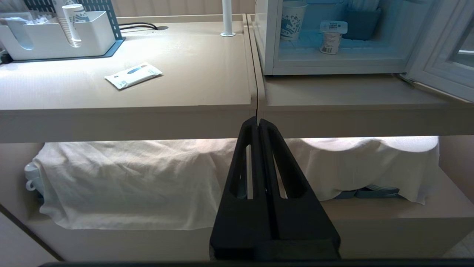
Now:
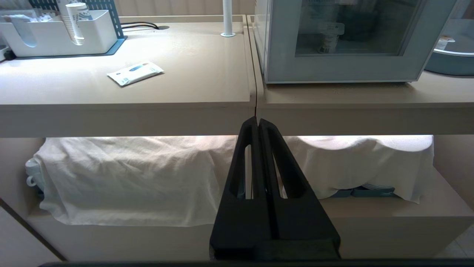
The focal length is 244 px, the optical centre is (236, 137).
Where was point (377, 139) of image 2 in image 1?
[381, 140]
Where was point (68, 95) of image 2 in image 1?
[65, 99]
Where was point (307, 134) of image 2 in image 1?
[310, 136]
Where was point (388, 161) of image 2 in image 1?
[392, 162]
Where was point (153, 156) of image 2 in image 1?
[153, 159]
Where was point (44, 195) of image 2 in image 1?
[44, 200]
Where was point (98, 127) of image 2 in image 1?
[96, 132]
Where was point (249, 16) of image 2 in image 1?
[249, 15]
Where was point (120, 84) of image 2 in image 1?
[118, 87]
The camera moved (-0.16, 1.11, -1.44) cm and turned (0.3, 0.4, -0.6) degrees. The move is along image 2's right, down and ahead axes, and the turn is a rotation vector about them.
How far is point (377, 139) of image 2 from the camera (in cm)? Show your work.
In image 1: (381, 140)
Lens distortion: small
Corrected for the turn = (381, 140) rotated by (-0.3, -0.4, 0.6) degrees = (379, 143)
Shift in y = 143 − 139 = 4 px, too small to triangulate
Estimated depth ≈ 80.2 cm
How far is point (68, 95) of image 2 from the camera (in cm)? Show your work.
In image 1: (65, 99)
Lens distortion: small
Corrected for the turn = (65, 99) rotated by (-0.3, -0.4, 0.6) degrees = (63, 98)
Shift in x = 63 − 68 = -5 px, too small to triangulate
Estimated depth ≈ 57.3 cm
